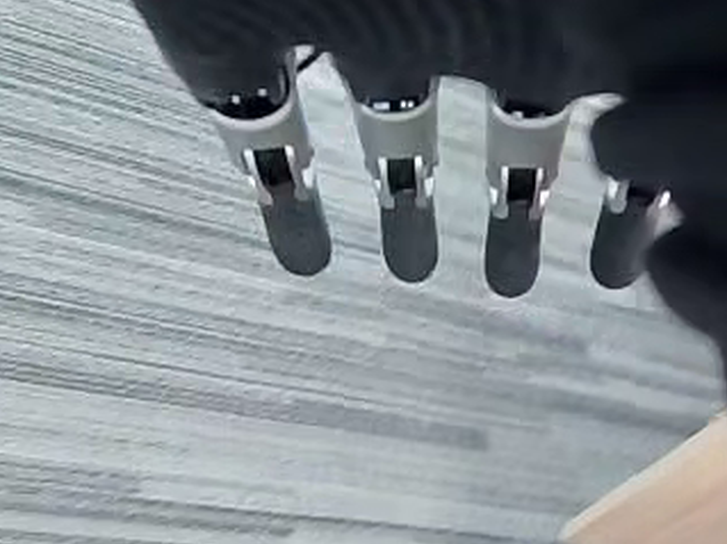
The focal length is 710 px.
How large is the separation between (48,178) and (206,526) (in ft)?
1.177

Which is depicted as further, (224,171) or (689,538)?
(224,171)

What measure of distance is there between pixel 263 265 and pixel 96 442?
24.0cm

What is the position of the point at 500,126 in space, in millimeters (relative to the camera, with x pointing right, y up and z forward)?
(27, 28, 147)

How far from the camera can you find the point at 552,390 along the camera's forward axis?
0.743 metres

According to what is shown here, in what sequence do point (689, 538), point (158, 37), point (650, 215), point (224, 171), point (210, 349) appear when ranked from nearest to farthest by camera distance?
point (158, 37) < point (650, 215) < point (689, 538) < point (210, 349) < point (224, 171)

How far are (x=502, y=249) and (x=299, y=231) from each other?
51 millimetres

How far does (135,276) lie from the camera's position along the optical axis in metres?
0.679

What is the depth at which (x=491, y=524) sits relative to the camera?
61.9cm

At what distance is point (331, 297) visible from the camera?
2.407 feet

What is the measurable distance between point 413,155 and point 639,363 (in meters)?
0.728

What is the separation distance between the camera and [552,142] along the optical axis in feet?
0.489

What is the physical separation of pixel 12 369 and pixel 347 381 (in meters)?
0.274

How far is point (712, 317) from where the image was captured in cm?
6.6

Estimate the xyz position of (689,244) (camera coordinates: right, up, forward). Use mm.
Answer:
(32, 3, 69)

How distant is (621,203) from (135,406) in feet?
1.730

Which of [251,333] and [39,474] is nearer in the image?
[39,474]

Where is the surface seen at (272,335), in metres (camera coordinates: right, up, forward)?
(-0.085, -0.061, 0.683)

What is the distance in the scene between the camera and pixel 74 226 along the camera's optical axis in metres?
0.691

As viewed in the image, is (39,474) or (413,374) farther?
(413,374)

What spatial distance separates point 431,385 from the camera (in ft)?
2.302

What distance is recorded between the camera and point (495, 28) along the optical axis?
0.267 ft

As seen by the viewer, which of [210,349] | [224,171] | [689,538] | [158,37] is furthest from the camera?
[224,171]
